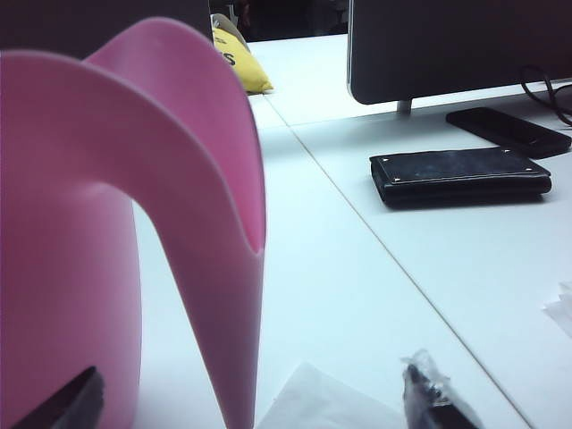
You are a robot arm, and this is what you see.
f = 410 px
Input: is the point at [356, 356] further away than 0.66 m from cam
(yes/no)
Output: No.
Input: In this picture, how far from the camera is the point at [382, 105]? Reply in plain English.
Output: In this image, the depth of the point at [382, 105] is roughly 71.5 cm.
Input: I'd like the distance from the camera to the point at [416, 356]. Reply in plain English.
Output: From the lens, the point at [416, 356] is about 26.6 cm away.
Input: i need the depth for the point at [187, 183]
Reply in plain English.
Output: Looking through the camera, the point at [187, 183] is about 10.5 cm away.
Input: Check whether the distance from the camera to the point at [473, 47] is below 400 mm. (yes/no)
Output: No.
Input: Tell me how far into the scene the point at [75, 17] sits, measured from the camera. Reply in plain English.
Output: Along the camera's viewing axis, the point at [75, 17] is 47.9 cm out.
